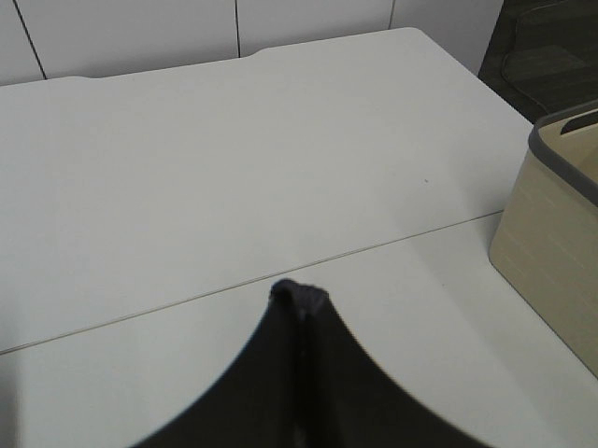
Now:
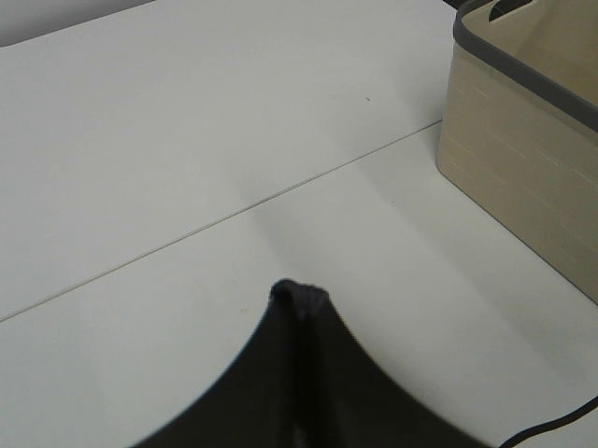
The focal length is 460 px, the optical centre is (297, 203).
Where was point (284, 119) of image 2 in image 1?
[343, 186]
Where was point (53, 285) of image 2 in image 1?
[112, 311]
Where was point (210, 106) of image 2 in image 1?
[275, 164]
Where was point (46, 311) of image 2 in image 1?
[101, 336]
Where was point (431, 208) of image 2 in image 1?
[480, 298]
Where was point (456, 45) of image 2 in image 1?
[530, 153]
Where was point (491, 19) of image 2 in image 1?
[562, 133]
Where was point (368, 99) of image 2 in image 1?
[425, 181]
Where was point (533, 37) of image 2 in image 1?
[596, 153]
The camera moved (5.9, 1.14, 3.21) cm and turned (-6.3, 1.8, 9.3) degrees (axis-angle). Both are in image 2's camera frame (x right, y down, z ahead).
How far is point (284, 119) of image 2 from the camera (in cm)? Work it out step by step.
In image 1: (343, 186)
Lens distortion: small
With the camera's turn undone = (343, 186) rotated by (6.3, -1.8, -9.3) degrees = (321, 129)
Shift in x = 321 − 284 = 37 px
Pixels from centre = 321 − 297 = 24 px
Depth = (focal length × move right − pixels from centre × move ahead) / shift = (460 × 5.9 − 24 × 3.21) / 37 = (2714 − 77.04) / 37 = 2636.96 / 37 = 71.3 cm
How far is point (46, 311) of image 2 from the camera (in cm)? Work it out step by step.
In image 1: (101, 336)
Lens distortion: small
With the camera's turn undone = (101, 336) rotated by (6.3, -1.8, -9.3) degrees = (109, 314)
Shift in x = 109 − 46 = 63 px
Pixels from centre = 109 − 297 = -188 px
Depth = (focal length × move right − pixels from centre × move ahead) / shift = (460 × 5.9 − (-188) × 3.21) / 63 = (2714 − (-603.48)) / 63 = 3317.48 / 63 = 52.7 cm
